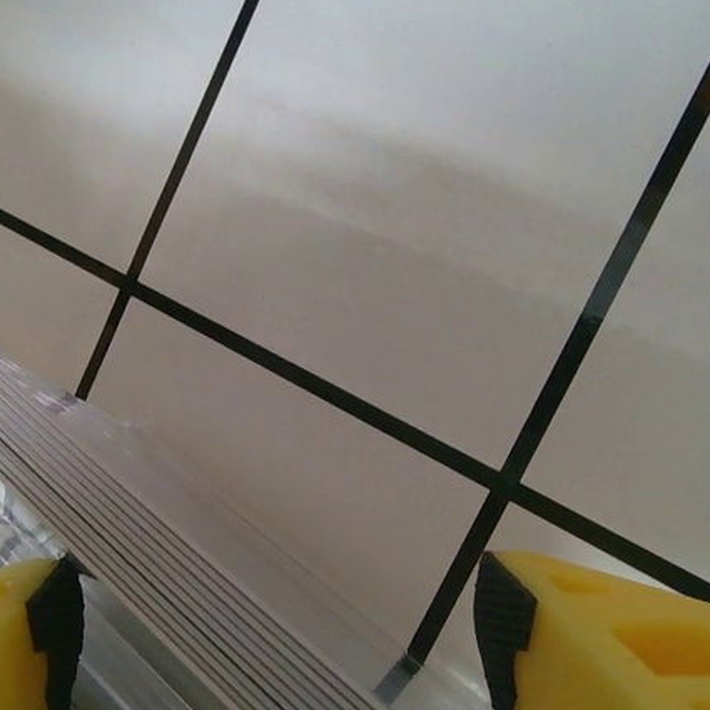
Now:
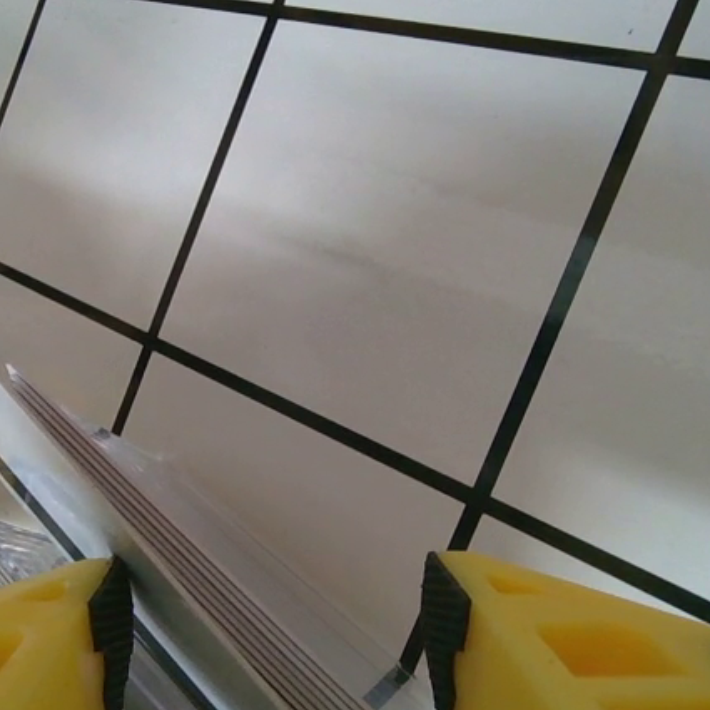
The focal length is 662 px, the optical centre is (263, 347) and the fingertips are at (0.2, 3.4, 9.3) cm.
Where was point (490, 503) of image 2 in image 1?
[518, 490]
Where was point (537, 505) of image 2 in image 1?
[570, 496]
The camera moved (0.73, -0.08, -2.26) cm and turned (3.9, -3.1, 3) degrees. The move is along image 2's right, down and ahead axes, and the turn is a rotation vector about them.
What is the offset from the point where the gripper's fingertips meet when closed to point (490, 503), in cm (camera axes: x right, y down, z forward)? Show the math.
In image 1: (518, 490)
Lens distortion: small
With the camera's turn undone = (518, 490) rotated by (-3.9, 3.1, -3) degrees = (573, 527)
Shift in x = 573 - 490 = 83 px
Pixels from centre = 573 - 263 = 310 px
Depth = (focal length * move right - pixels from centre * move ahead) / shift = (662 * 0.73 - 310 * (-2.26)) / 83 = (483.26 - (-700.6)) / 83 = 1183.86 / 83 = 14.3 cm
Right of the camera = (x - centre x) * depth / focal length = (490 - 263) * 14.3 / 662 = 4.9 cm
Down from the camera = (y - centre y) * depth / focal length = (503 - 347) * 14.3 / 662 = 3.4 cm
From the fingertips = (right, down, depth) - fingertips = (4.9, 3.4, 14.3) - (0.2, 3.4, 9.3) = (4.7, 0.0, 5.0) cm
If I closed now, would that point be between the fingertips? no
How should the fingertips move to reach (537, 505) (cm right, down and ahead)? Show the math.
In image 1: (570, 496)
Lens distortion: small
With the camera's turn undone = (570, 496) rotated by (-3.9, 3.1, -3) degrees = (630, 531)
Shift in x = 630 - 537 = 93 px
Pixels from centre = 630 - 263 = 367 px
Depth = (focal length * move right - pixels from centre * move ahead) / shift = (662 * 0.73 - 367 * (-2.26)) / 93 = (483.26 - (-829.42)) / 93 = 1312.68 / 93 = 14.1 cm
Right of the camera = (x - centre x) * depth / focal length = (537 - 263) * 14.1 / 662 = 5.8 cm
Down from the camera = (y - centre y) * depth / focal length = (505 - 347) * 14.1 / 662 = 3.4 cm
From the fingertips = (right, down, depth) - fingertips = (5.8, 3.4, 14.1) - (0.2, 3.4, 9.3) = (5.6, 0.0, 4.8) cm
If I closed now, would that point be between the fingertips? no
